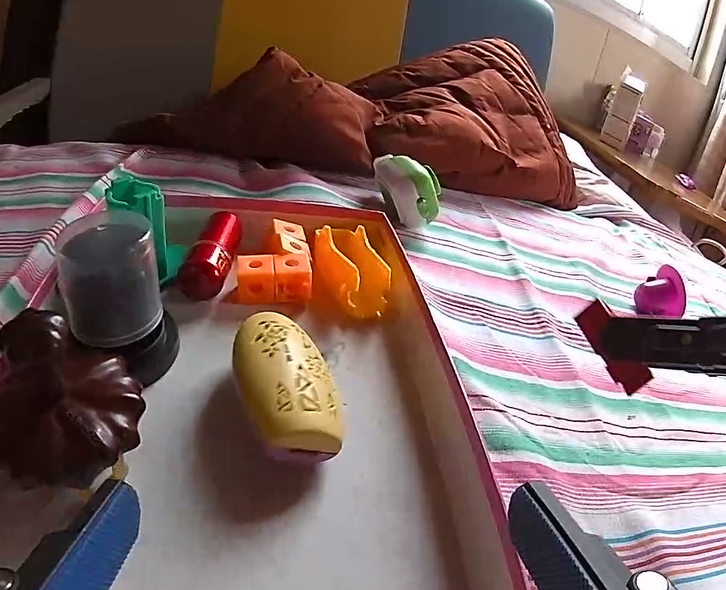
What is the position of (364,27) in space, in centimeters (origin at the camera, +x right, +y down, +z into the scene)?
(1.6, -56.7, 85.7)

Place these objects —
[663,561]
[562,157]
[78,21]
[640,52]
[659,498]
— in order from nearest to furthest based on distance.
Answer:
1. [663,561]
2. [659,498]
3. [562,157]
4. [78,21]
5. [640,52]

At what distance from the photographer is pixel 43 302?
18.2cm

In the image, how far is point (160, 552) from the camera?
0.128m

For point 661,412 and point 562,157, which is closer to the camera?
point 661,412

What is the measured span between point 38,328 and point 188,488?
0.266ft

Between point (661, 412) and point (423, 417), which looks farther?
point (661, 412)

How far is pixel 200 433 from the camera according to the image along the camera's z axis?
17.3 centimetres

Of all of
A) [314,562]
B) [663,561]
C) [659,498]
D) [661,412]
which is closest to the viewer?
[314,562]

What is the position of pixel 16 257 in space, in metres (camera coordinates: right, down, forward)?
(-0.229, -0.032, 0.243)

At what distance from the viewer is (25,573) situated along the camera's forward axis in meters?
0.055

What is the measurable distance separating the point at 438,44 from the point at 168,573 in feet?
3.378

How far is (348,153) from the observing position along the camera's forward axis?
0.425 metres

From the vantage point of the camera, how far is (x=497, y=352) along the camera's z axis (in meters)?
0.272

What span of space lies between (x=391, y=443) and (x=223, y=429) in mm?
71

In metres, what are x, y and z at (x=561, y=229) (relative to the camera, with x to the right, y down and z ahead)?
(0.226, -0.079, 0.488)

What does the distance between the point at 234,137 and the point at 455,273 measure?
0.241 meters

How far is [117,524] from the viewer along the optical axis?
86 mm

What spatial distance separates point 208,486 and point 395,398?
0.096 m

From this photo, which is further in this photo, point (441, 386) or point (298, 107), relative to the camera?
point (298, 107)

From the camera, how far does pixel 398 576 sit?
0.460ft

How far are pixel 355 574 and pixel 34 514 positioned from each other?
0.121 m

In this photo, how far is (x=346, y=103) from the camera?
16.84 inches
